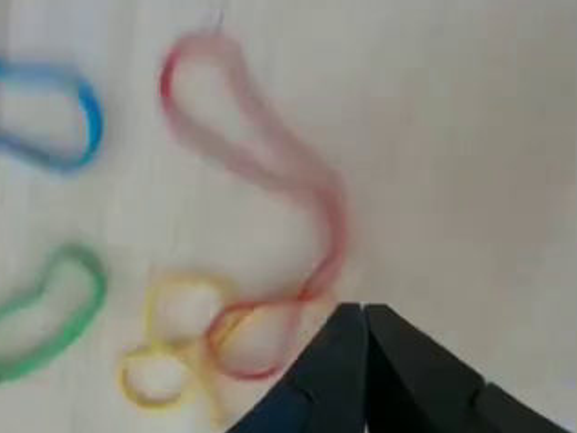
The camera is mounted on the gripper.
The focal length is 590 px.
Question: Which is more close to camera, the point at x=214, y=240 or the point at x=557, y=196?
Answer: the point at x=557, y=196

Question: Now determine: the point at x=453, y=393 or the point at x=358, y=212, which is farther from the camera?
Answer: the point at x=358, y=212

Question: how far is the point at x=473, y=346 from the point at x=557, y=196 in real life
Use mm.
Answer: 56 millimeters

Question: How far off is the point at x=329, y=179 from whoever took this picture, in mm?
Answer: 191 millimeters

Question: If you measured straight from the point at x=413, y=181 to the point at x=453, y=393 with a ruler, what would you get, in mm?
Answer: 122 millimeters

